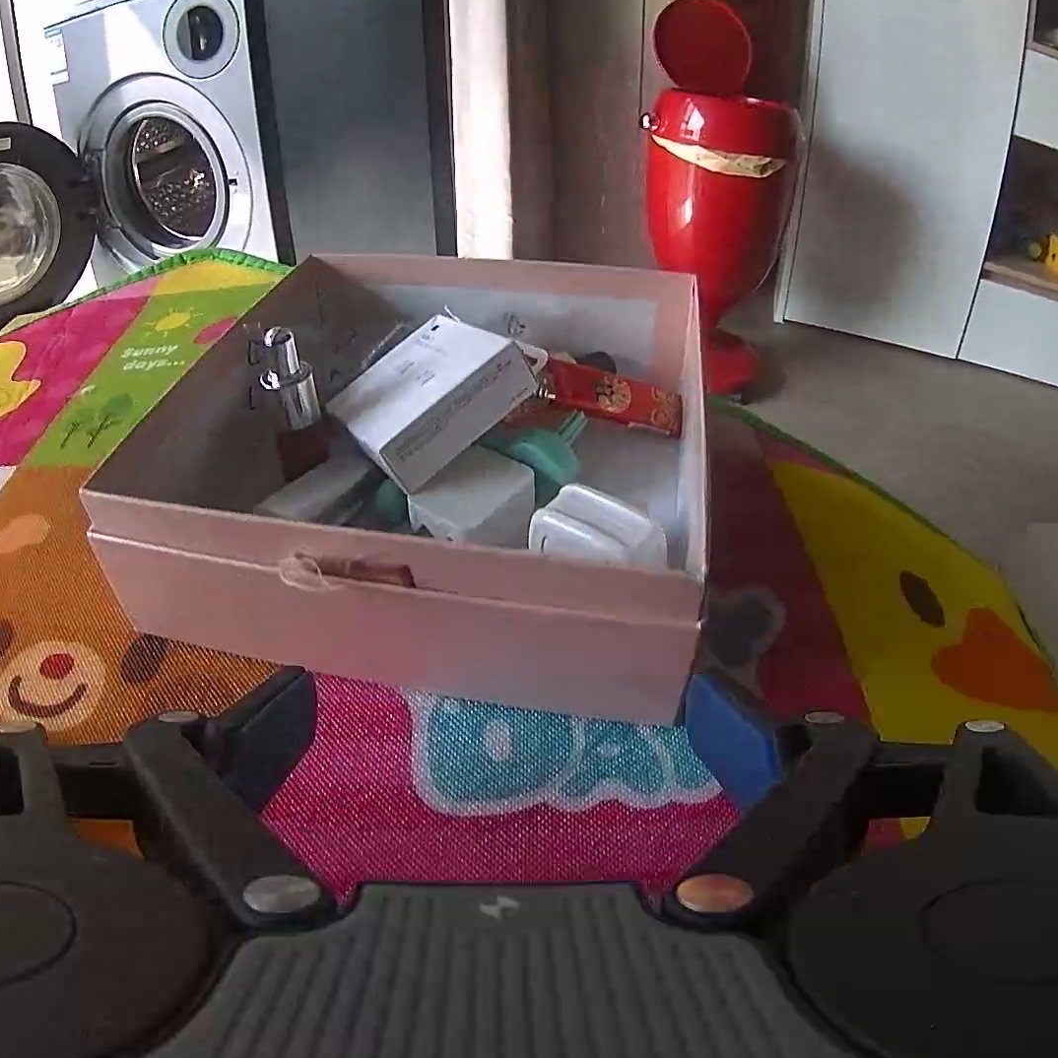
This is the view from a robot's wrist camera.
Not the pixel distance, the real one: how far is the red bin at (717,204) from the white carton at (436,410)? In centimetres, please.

96.7 centimetres

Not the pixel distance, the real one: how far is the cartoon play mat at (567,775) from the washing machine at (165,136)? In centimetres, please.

160.7 centimetres

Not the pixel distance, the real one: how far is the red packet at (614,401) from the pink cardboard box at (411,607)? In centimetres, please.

15.8 centimetres

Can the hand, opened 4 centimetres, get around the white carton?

No

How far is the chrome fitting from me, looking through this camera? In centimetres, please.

27.2 centimetres

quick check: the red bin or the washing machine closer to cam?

The red bin

